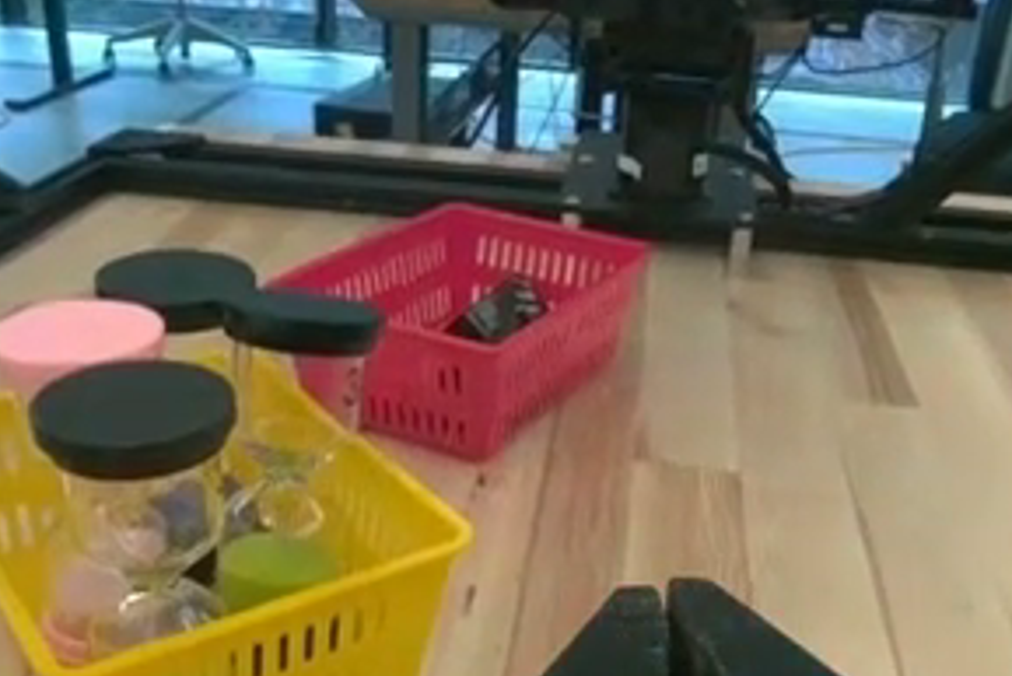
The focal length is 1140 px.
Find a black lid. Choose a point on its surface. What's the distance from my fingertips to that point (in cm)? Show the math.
Where the fingertips would meet: at (672, 638), depth ≈ 11.0 cm
Black lid: at (134, 415), depth ≈ 26.1 cm
Ahead = object depth - fingertip depth = 26.1 - 11.0 = 15.1 cm
Right of the fingertips ≈ -11.0 cm
Down from the fingertips ≈ -2.5 cm
Straight-line distance = √(ahead² + right² + down²) = √(15.1² + (-11.0)² + (-2.5)²) = 18.8 cm
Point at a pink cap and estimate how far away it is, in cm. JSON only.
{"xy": [57, 338], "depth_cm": 29.5}
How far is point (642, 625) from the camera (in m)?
0.094
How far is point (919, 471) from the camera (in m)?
0.476
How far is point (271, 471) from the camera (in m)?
0.365
